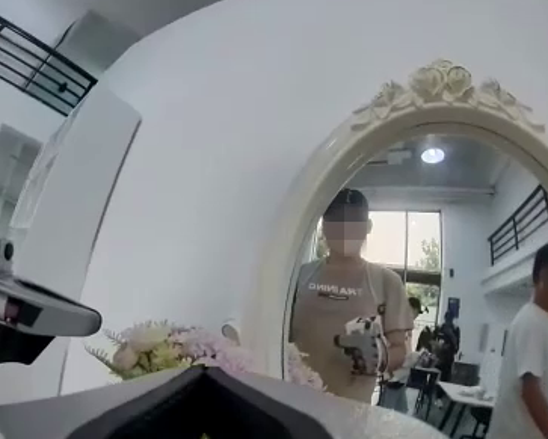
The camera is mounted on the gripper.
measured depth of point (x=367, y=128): 14 in.
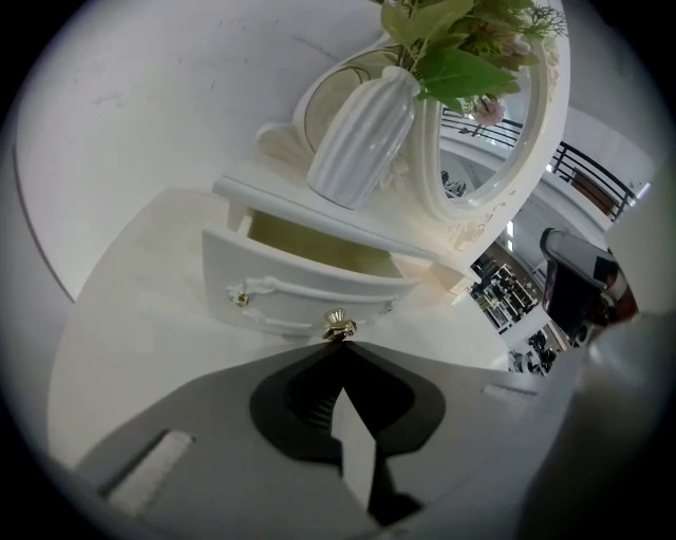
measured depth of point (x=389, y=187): 10 in.
